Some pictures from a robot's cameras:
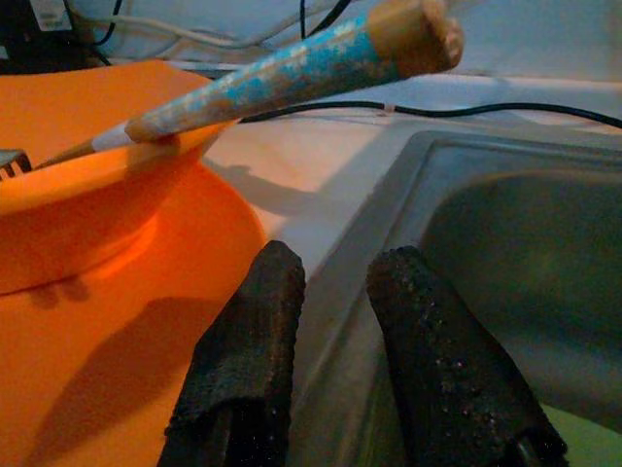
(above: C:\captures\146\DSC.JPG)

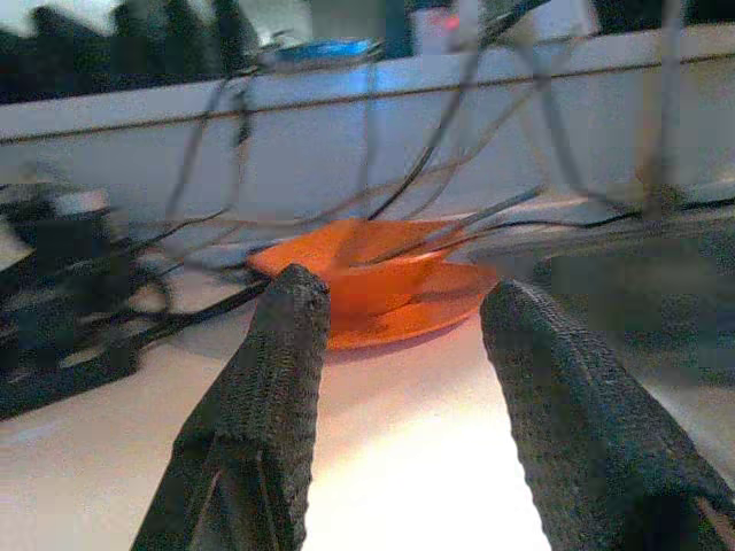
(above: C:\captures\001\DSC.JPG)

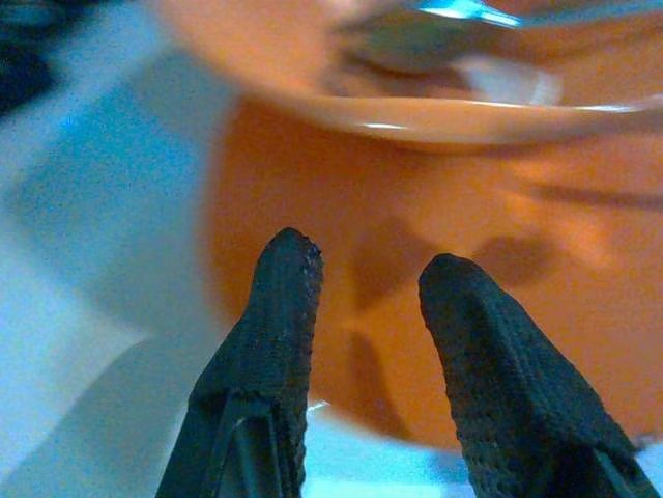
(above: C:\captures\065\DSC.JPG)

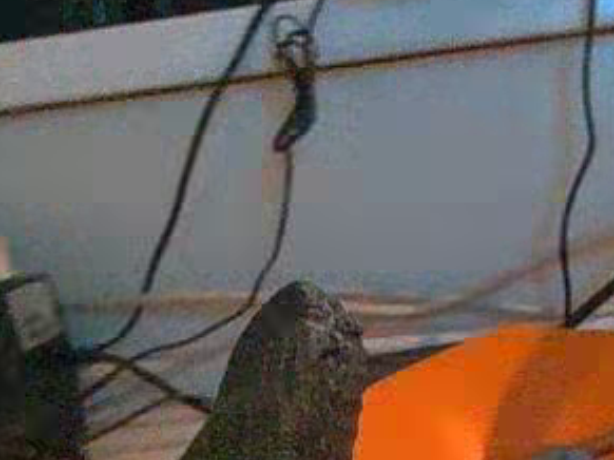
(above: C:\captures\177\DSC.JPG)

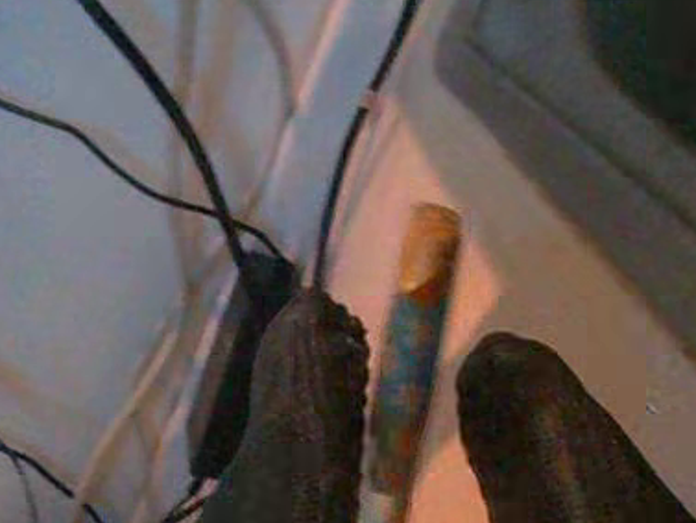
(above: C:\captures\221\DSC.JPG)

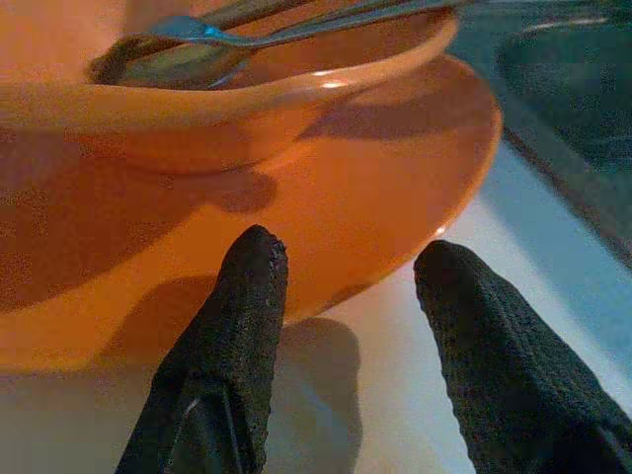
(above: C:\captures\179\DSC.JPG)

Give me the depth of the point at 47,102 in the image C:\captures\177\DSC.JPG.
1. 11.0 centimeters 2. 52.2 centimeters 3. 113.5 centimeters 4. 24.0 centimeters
2
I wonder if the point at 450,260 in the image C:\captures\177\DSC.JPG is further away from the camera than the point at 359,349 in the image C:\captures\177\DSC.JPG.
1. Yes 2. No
1
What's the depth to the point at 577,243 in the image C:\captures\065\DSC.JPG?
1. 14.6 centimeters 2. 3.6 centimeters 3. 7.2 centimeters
1
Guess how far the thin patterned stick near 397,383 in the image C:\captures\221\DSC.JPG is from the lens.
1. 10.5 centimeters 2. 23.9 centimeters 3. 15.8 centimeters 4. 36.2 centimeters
1
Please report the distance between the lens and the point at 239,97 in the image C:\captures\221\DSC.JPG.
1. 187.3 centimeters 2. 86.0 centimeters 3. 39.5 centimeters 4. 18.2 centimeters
3
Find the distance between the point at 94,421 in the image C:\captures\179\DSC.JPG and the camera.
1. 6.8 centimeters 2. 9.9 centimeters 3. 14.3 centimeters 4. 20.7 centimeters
2
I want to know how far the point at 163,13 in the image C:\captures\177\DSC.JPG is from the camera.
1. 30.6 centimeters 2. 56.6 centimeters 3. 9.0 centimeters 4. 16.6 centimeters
2
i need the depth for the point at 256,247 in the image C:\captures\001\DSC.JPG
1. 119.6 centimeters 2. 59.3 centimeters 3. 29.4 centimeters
2
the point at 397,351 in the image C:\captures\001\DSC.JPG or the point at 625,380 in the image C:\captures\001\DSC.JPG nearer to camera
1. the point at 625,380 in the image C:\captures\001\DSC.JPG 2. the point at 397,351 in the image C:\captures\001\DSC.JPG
1
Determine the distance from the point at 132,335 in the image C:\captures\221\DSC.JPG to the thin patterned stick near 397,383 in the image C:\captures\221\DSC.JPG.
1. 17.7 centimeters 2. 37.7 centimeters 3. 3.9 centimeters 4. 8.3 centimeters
2
